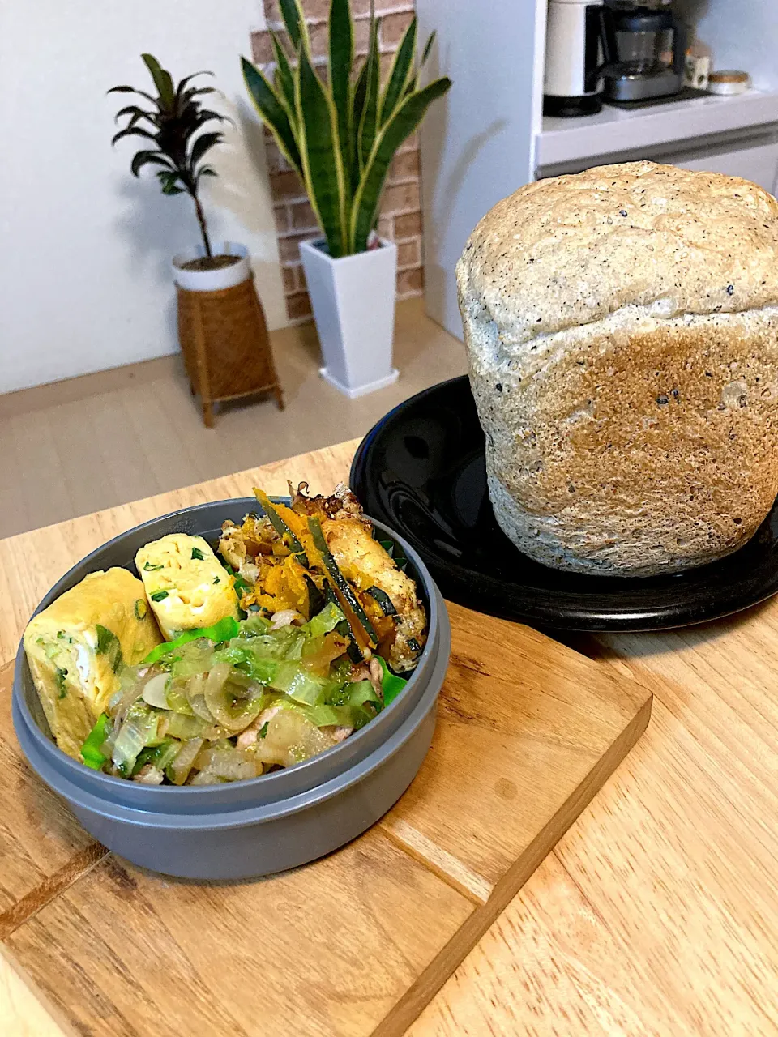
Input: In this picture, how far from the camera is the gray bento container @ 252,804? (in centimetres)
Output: About 37.4 centimetres.
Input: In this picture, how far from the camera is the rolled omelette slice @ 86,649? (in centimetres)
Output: About 41.1 centimetres.
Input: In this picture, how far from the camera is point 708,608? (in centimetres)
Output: About 47.5 centimetres.
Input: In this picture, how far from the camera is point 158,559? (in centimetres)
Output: About 44.8 centimetres.
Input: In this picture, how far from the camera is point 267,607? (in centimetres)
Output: About 43.5 centimetres.
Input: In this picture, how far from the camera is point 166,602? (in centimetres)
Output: About 43.5 centimetres.
